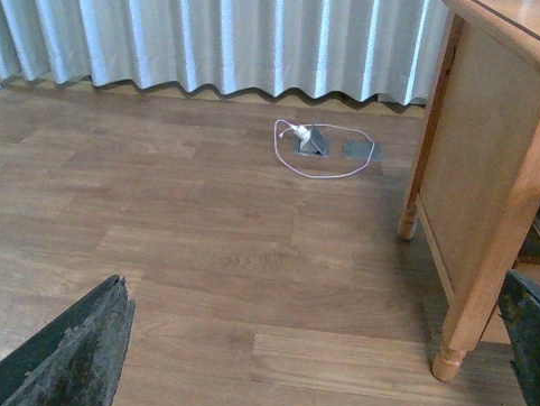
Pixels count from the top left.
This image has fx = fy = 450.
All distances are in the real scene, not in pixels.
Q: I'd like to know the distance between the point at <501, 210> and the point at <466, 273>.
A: 124mm
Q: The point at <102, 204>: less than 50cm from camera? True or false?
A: false
